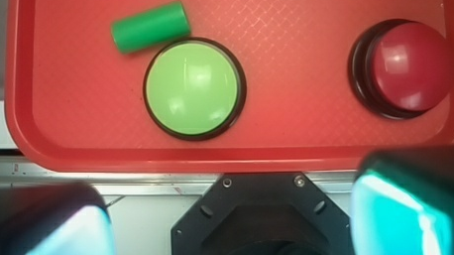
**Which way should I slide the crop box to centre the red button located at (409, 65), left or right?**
right

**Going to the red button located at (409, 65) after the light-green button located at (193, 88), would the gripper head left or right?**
right

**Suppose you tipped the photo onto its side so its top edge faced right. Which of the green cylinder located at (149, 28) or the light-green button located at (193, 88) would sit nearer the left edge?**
the light-green button

